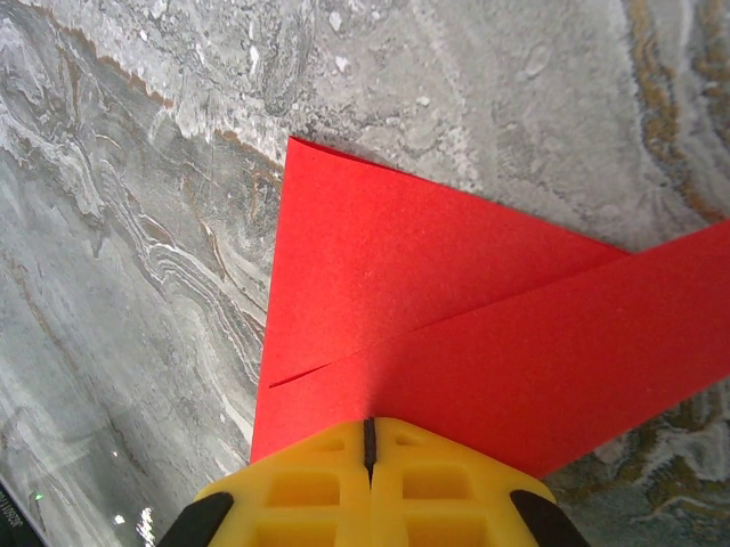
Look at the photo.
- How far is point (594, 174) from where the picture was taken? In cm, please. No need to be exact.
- approx. 6 cm
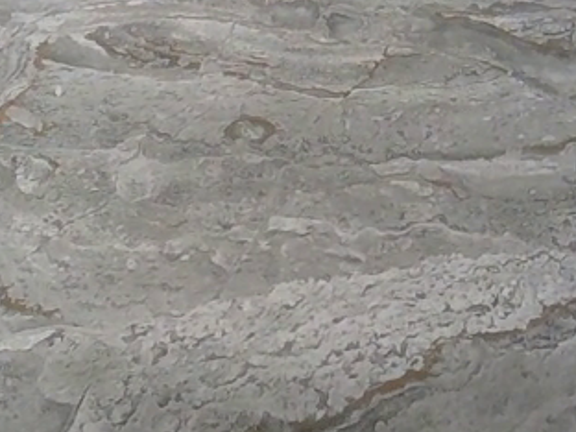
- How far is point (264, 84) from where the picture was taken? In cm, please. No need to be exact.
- approx. 22 cm
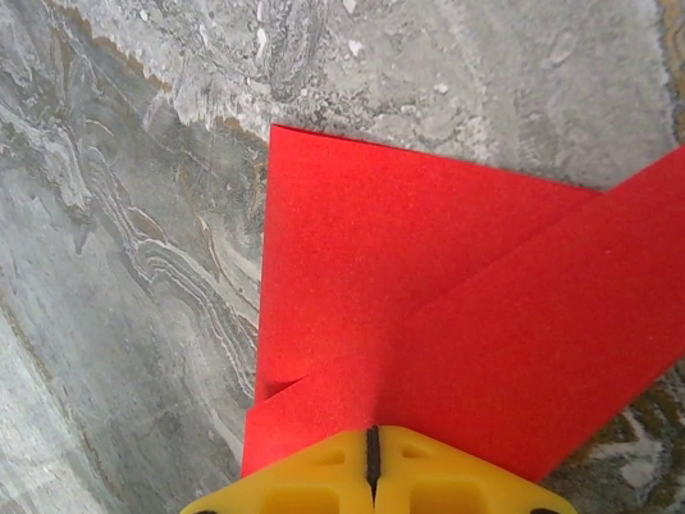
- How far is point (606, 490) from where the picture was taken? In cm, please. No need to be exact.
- approx. 7 cm
